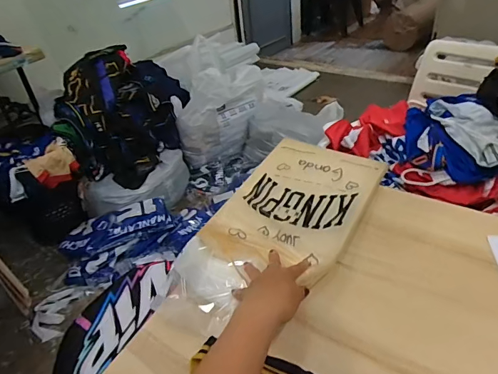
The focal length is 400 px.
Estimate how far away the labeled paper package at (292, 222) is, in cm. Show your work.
Edge pixels: (198, 236), (386, 168)
Real span ≈ 35.6 cm
Span in the image = √((386 − 198)² + (236 − 168)²) = 200 px
Depth = focal length × real span ÷ span in the image = 400 × 35.6 ÷ 200 = 71.2 cm
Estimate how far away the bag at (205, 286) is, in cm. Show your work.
Edge pixels: (223, 260), (183, 329)
Real span ≈ 11.7 cm
Span in the image = √((223 − 183)² + (329 − 260)²) = 80 px
Depth = focal length × real span ÷ span in the image = 400 × 11.7 ÷ 80 = 58.5 cm
